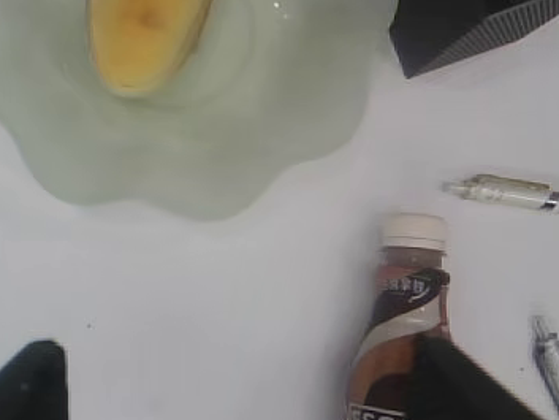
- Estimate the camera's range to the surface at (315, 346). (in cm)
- 42.0 cm
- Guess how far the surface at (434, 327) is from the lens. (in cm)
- 38.5 cm
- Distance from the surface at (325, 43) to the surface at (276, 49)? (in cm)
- 3.3 cm
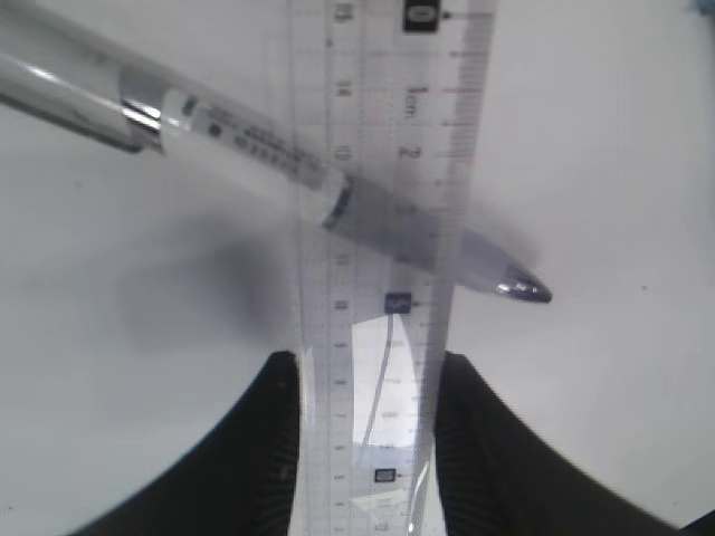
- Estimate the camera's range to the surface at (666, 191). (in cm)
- 11.9 cm
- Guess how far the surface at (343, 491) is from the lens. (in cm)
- 13.9 cm
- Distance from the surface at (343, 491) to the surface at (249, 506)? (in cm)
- 7.9 cm
